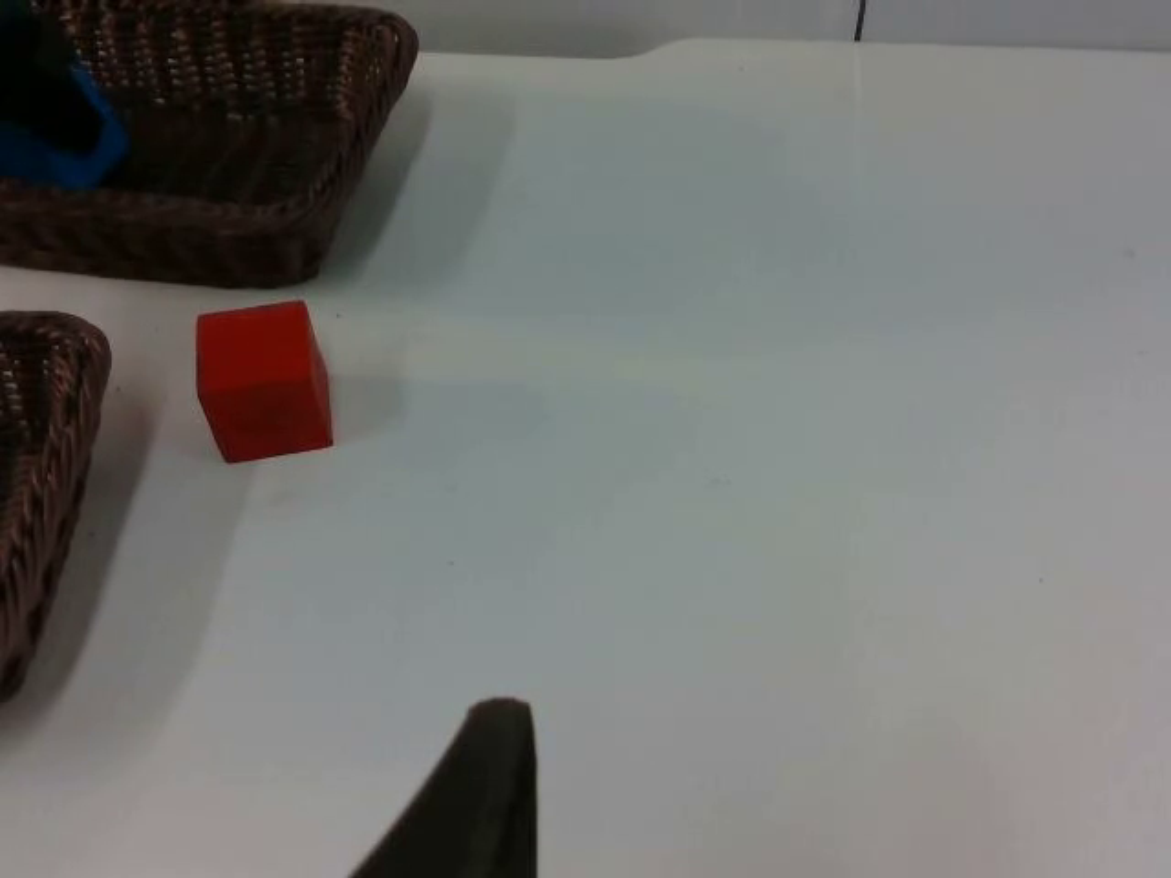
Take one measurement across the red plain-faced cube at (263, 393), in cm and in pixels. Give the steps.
Actual span ~ 6.6 cm
Edge pixels: (252, 307), (272, 454)
Span in the image = sqrt((272 - 252)**2 + (454 - 307)**2) = 148 px
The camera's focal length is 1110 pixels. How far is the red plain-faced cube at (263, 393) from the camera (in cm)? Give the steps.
Distance from the camera = focal length * actual span / span in the image = 1110 * 6.6 / 148 = 49.5 cm
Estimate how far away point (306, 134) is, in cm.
64.8
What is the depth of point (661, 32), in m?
0.732
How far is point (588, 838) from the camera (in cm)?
38.7
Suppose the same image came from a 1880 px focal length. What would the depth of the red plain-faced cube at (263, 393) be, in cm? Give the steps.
Distance from the camera = focal length * actual span / span in the image = 1880 * 6.6 / 148 = 83.8 cm
